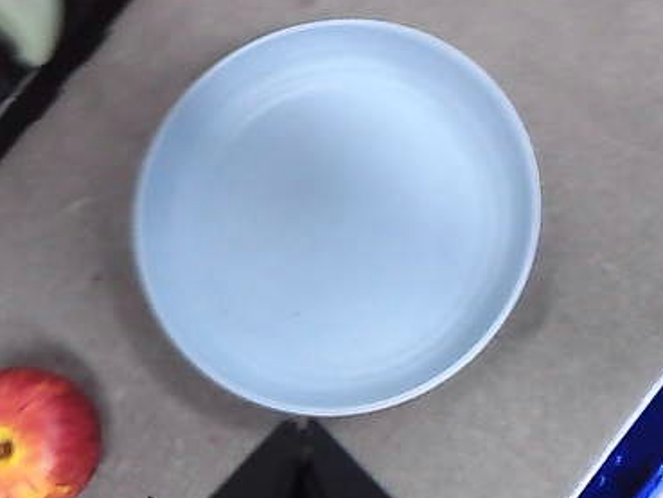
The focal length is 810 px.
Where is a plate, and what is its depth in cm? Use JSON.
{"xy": [340, 198], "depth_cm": 41.2}
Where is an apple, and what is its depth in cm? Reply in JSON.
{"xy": [17, 452], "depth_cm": 37.9}
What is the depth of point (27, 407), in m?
0.388
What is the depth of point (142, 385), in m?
0.426
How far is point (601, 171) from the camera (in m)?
0.390
